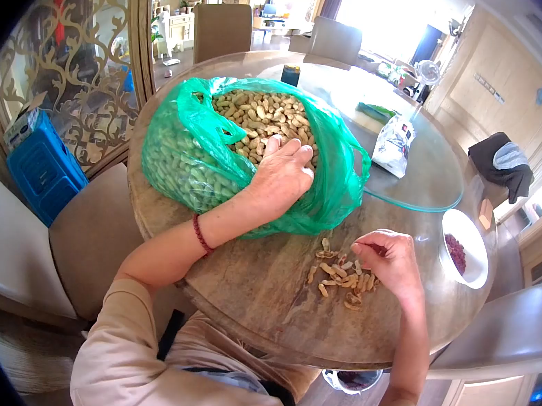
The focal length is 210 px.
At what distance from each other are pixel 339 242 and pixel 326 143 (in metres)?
0.17

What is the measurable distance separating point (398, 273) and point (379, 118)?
592mm

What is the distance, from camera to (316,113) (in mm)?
352

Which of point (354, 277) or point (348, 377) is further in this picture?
point (348, 377)

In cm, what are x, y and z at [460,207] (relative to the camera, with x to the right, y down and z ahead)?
(61.5, 0.9, 48.5)

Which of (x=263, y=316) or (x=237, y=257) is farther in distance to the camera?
(x=237, y=257)

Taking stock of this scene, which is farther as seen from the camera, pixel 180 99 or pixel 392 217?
pixel 392 217

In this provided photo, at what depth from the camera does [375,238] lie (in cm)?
26.2

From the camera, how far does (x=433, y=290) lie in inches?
12.51

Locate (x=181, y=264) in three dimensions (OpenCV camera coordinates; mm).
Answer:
(-119, 80, 254)

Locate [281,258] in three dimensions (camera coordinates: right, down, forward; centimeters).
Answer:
(1.7, 8.9, 33.0)

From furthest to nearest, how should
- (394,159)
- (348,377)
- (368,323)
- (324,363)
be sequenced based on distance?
(348,377)
(394,159)
(368,323)
(324,363)

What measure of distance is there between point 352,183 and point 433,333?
1.149 feet

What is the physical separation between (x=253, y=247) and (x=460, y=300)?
19.35 inches

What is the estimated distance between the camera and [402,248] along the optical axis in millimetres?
226

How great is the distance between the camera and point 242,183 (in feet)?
0.99

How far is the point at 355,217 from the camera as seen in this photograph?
39.8 centimetres

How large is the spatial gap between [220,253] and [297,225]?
12.8 cm

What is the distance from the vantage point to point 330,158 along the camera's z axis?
1.079ft

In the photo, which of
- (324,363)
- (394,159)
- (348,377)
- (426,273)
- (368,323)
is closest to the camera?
(324,363)

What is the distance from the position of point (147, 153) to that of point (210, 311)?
280mm

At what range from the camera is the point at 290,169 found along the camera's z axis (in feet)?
0.86

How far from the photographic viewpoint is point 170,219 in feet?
1.11
